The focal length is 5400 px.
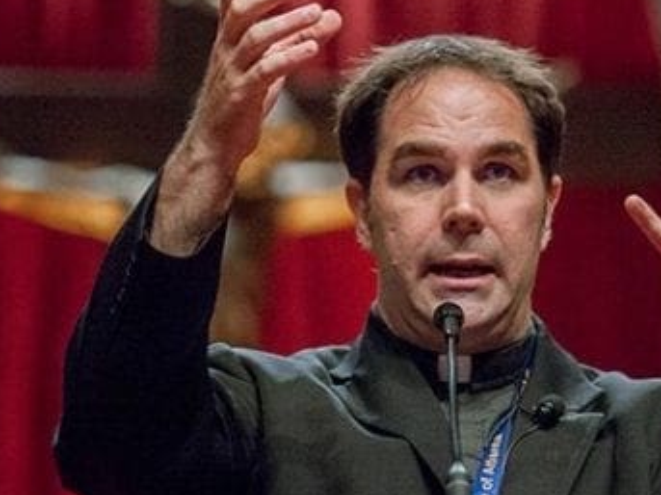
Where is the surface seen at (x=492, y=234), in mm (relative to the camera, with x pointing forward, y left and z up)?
(4733, -142, 12)

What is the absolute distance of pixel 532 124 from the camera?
16.3 feet

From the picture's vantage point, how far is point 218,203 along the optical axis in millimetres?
4595

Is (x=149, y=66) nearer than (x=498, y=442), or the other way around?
(x=498, y=442)

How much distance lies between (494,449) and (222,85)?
1.57 ft

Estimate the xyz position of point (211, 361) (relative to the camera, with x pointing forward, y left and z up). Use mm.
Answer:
(4986, 110, -105)

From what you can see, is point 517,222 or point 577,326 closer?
point 517,222

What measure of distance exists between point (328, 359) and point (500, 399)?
26 centimetres

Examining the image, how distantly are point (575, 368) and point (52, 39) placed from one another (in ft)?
17.8

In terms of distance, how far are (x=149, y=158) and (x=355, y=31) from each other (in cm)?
51

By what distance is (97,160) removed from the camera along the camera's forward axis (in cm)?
990

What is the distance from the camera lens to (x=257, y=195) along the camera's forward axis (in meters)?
9.26

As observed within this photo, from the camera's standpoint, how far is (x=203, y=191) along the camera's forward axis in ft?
15.0

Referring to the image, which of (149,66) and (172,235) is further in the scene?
(149,66)

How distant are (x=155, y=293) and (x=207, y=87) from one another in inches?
7.3

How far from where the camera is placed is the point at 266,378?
495 cm

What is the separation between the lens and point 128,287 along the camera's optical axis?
4588 millimetres

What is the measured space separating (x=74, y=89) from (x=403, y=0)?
654 millimetres

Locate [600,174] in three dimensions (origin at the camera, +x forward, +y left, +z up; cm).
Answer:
(1028, -51, 14)

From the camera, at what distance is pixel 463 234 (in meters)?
4.73

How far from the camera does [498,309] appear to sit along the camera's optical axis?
15.6 feet
